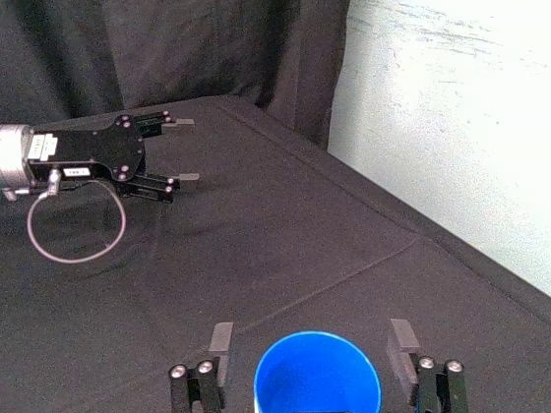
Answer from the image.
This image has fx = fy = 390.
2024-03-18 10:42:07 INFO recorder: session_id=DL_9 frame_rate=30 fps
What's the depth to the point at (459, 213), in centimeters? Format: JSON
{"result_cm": 75.5}

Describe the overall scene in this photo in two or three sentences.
A bright blue, round, open-topped container sits between the two fingers of a gripper at the bottom of the view. On the left, another black robotic gripper with a looping cable reaches over a surface covered in dark cloth. Dark fabric hangs at the back, and a pale wall or panel stands on the right.

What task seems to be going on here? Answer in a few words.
Grasping a blue cup

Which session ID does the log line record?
The log line records the session ID DL_9.

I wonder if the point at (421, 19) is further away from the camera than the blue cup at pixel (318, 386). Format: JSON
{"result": true}

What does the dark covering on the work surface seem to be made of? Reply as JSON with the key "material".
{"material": "fabric"}

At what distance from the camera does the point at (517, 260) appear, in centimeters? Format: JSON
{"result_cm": 67.2}

